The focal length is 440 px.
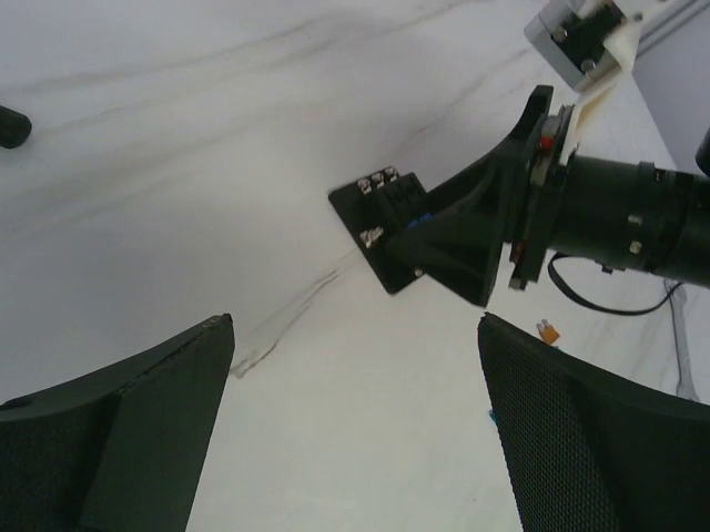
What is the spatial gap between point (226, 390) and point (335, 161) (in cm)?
17.4

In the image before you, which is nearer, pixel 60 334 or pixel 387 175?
pixel 60 334

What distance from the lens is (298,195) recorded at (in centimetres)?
28.7

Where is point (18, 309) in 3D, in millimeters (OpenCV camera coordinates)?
(-150, 19, 192)

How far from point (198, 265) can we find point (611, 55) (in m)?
0.222

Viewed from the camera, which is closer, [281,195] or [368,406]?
[368,406]

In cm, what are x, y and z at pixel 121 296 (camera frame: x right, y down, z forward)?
(-11.6, 1.4, 21.4)

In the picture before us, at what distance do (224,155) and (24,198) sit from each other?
0.106 meters

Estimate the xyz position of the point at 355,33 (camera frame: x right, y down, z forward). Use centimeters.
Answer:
(0.1, -20.2, 37.3)

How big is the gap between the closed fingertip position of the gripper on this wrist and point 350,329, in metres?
0.124

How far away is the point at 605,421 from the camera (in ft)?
0.240

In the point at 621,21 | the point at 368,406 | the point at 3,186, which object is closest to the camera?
the point at 621,21

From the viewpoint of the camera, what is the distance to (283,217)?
27.6cm

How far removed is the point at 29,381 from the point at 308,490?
0.462 ft

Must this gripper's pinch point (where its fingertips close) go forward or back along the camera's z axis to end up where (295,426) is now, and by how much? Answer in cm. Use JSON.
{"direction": "forward", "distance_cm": 8.5}

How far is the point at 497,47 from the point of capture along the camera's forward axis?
492 millimetres

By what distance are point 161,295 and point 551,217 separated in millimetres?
205

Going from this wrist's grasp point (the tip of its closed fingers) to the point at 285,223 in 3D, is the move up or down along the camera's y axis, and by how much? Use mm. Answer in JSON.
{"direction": "up", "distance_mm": 46}

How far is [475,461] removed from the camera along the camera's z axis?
11.20 inches

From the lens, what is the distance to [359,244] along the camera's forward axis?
297mm

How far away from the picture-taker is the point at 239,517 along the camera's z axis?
207 mm

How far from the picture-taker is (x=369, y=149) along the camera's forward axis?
0.334m

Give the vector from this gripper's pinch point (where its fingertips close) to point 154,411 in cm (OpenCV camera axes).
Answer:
(-3.8, 1.4, -5.5)

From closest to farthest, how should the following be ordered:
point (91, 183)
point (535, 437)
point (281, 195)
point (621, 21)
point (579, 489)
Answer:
point (579, 489)
point (535, 437)
point (621, 21)
point (91, 183)
point (281, 195)

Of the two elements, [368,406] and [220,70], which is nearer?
[368,406]

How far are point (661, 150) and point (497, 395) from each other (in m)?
0.707

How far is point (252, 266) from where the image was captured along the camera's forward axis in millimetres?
254
